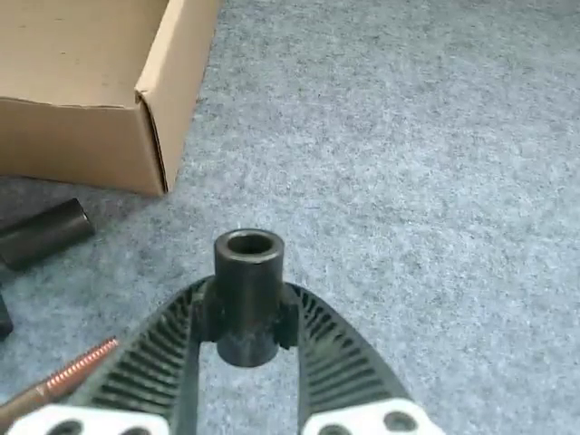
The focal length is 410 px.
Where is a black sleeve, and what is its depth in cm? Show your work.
Pixel: (247, 268)
Edges: (240, 229), (247, 367)
Apparent size = √((247 - 240)² + (367 - 229)²) = 138 px
Actual size ≈ 3.8 cm
Depth = focal length × actual size / apparent size = 410 × 3.8 / 138 = 11.3 cm
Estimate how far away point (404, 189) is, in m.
0.218
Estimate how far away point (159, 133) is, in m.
0.157
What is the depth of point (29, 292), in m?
0.166
